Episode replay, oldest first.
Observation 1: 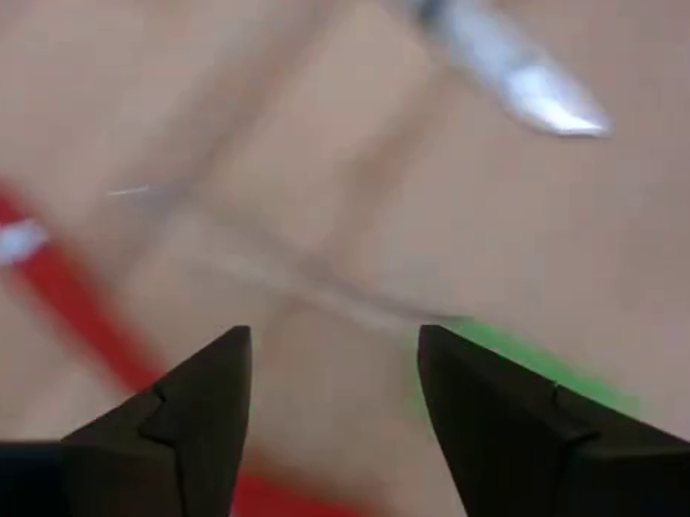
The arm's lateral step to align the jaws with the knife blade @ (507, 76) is 0.062m right.
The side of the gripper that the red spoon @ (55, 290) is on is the left.
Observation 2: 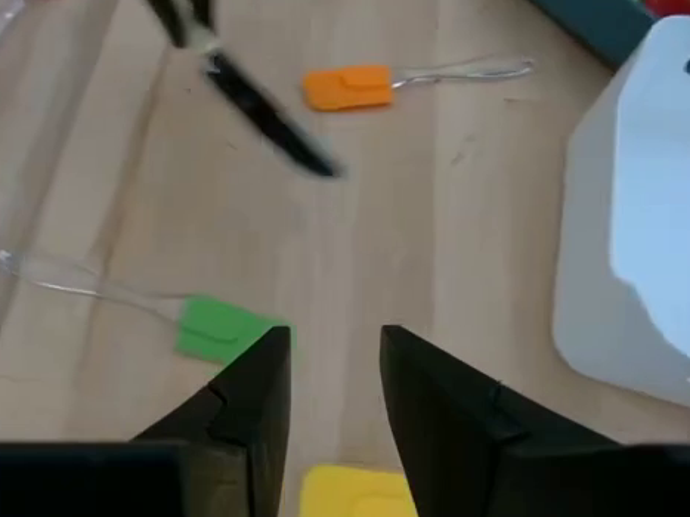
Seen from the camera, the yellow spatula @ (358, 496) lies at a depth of 0.232m.
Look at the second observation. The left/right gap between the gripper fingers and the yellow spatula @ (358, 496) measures 0.023m right.
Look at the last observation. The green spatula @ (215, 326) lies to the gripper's left.
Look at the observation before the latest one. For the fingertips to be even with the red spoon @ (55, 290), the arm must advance 0.045m.
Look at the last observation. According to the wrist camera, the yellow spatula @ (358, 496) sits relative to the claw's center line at 0.132m down.
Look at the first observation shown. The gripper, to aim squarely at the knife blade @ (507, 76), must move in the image up.
